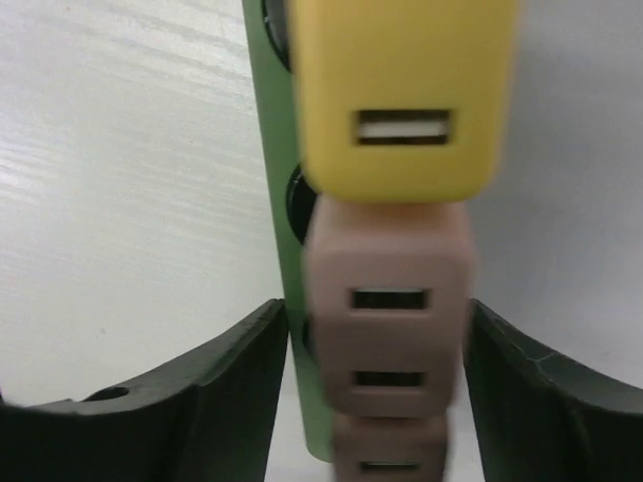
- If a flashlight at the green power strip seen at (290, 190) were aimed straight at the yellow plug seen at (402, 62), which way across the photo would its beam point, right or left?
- Right
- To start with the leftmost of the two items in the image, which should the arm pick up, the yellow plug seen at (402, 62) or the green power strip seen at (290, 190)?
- The green power strip
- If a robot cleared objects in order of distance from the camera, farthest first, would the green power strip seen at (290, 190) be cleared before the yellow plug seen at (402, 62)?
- Yes
